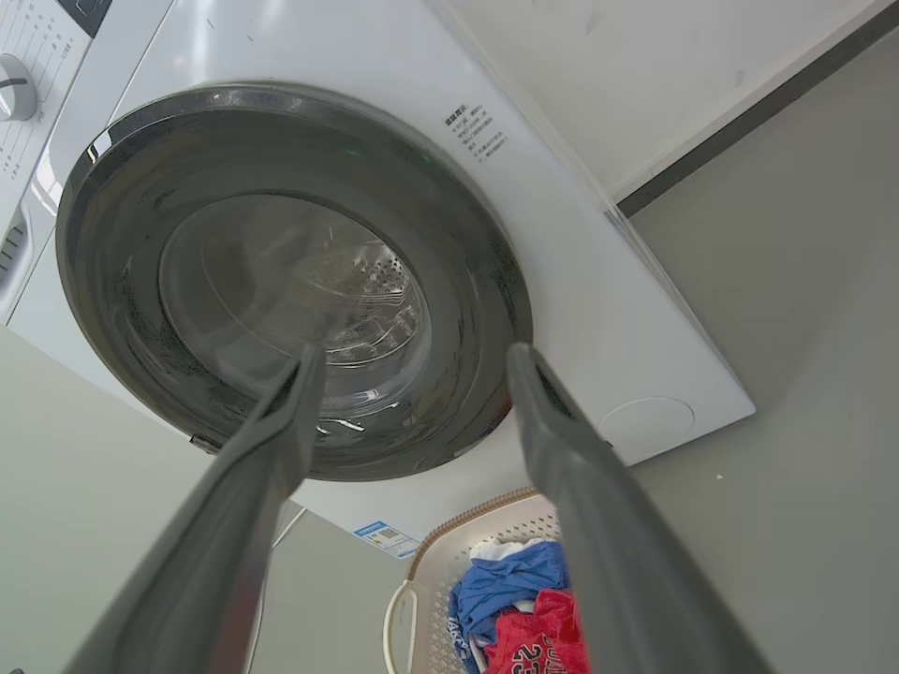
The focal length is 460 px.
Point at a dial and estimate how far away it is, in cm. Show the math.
Location: (6, 95)
Edges: (7, 53), (7, 120)
Span in pixels = 120 - 53 = 67 px
Actual span ~ 5.4 cm
Depth = focal length * actual span / span in pixels = 460 * 5.4 / 67 = 37.1 cm
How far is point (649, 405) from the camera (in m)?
0.539
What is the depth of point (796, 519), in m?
0.466
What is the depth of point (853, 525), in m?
0.427
